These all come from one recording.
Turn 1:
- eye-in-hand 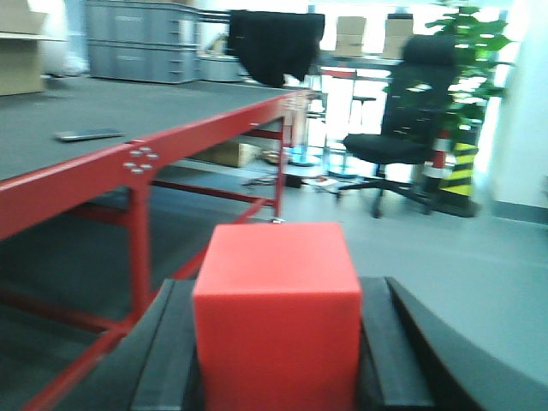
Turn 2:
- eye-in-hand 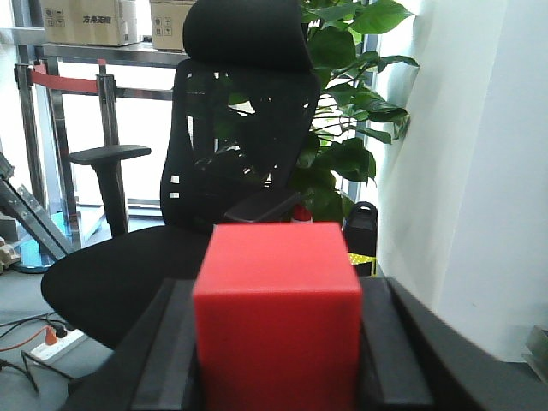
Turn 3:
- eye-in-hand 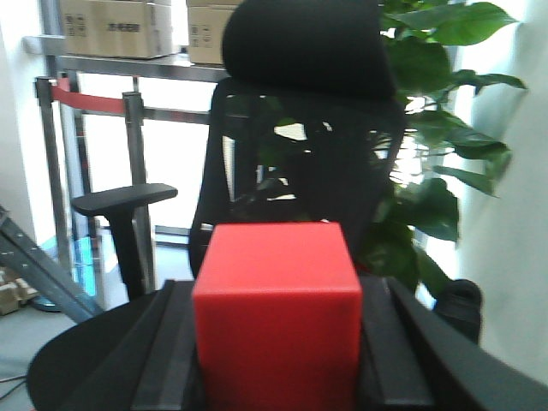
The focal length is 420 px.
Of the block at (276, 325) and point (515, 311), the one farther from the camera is point (515, 311).
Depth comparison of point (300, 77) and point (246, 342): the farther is point (300, 77).
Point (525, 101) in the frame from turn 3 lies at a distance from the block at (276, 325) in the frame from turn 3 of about 123 cm.
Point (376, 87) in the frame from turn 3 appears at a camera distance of 81 cm.
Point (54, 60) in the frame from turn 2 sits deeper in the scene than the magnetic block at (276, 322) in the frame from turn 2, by 144 cm.
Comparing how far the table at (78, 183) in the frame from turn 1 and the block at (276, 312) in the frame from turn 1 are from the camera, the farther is the table.
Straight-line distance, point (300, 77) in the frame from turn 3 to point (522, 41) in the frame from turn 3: 70 cm.
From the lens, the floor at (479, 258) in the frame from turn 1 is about 231 cm away.
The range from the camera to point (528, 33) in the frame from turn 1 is 282 cm.
